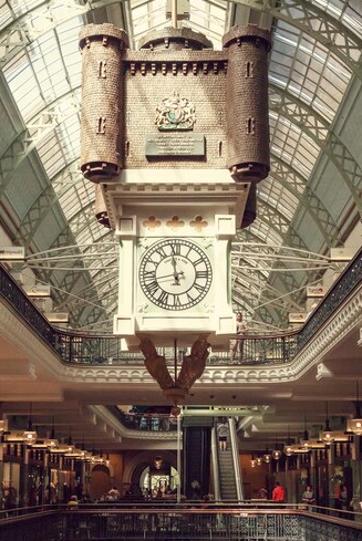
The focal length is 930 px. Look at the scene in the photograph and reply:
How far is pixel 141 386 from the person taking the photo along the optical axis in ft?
95.4

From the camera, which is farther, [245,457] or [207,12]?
[245,457]

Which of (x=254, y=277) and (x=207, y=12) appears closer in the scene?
(x=207, y=12)

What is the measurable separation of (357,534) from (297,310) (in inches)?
1037

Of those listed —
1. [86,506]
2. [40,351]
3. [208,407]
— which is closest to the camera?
[40,351]

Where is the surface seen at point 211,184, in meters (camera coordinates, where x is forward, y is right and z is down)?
(7.84, 0.26, -0.73)

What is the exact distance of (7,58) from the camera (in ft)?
80.9

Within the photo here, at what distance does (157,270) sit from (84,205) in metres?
39.3

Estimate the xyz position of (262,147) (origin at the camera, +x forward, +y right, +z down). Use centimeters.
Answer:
(785, 69, -104)

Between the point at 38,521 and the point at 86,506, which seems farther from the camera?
the point at 86,506

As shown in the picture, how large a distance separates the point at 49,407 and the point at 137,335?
26.6 metres

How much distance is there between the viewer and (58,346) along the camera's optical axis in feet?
94.6

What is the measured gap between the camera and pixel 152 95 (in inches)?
313

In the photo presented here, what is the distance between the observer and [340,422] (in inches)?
1487

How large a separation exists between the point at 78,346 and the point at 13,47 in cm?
1013

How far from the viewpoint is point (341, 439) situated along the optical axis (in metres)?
29.4

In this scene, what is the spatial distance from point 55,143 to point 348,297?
2244 cm

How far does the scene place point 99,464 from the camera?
6995 cm

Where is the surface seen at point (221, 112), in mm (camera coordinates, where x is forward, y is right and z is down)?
(8071, 355, -1373)

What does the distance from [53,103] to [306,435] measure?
726 inches

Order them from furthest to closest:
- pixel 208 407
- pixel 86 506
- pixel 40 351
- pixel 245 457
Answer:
pixel 245 457 → pixel 208 407 → pixel 86 506 → pixel 40 351

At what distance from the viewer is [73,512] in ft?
90.4

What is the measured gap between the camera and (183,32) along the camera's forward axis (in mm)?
8234
